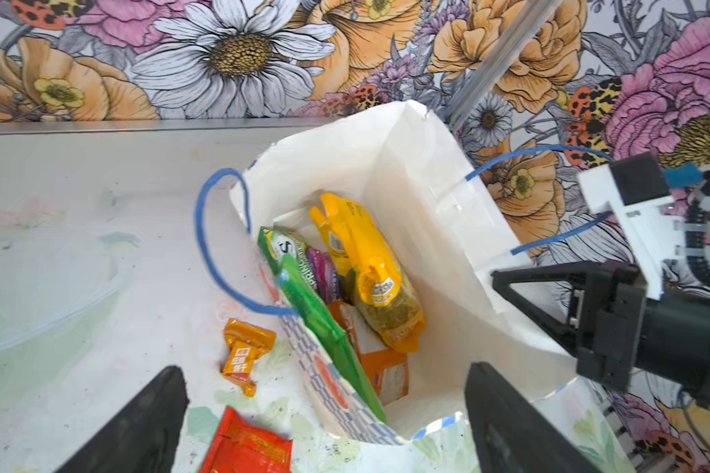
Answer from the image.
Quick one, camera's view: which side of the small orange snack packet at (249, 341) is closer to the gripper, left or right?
right
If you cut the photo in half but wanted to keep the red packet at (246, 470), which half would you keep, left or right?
left
